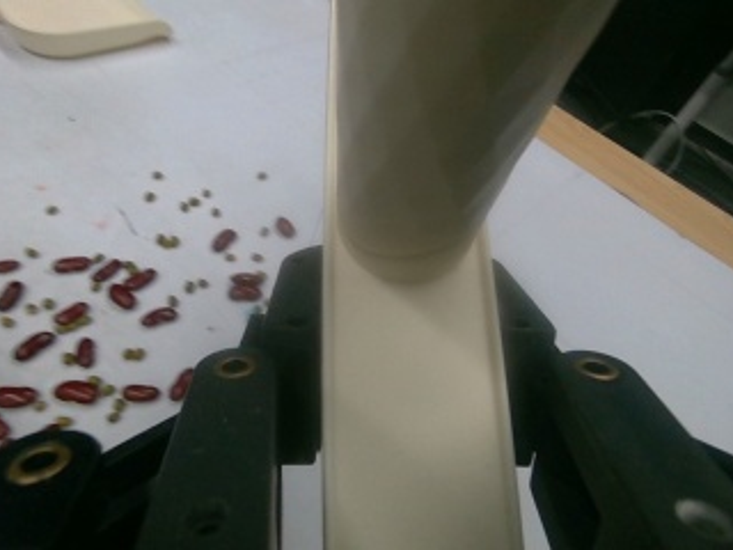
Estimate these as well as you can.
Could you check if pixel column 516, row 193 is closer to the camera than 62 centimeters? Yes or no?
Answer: Yes
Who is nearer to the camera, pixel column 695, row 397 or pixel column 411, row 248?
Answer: pixel column 411, row 248
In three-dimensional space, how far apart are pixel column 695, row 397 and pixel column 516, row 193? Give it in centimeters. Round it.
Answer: 16
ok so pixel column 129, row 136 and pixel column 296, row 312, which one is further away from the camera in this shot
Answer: pixel column 129, row 136
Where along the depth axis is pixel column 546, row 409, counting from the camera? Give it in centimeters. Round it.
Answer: 7
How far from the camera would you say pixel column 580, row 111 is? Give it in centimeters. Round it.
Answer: 172
